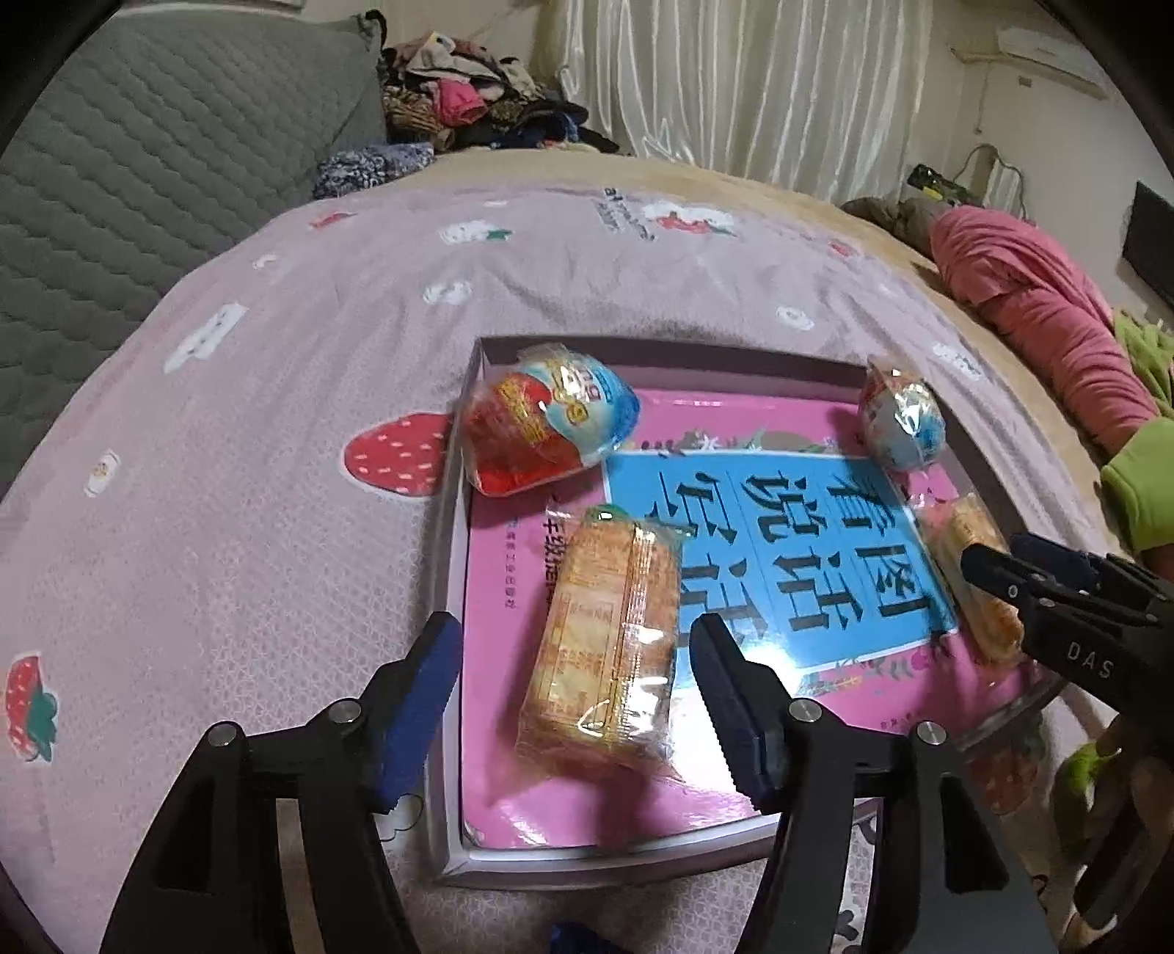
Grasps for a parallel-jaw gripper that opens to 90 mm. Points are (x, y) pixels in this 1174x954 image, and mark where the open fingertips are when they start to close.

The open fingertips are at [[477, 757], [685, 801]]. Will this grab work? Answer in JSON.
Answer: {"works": false, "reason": "slips"}

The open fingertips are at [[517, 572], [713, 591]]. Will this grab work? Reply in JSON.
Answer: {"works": true}

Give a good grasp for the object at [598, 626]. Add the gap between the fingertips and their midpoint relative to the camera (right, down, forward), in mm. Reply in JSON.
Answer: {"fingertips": [[511, 624], [699, 649]], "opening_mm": 63, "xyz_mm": [9, 44, 143]}

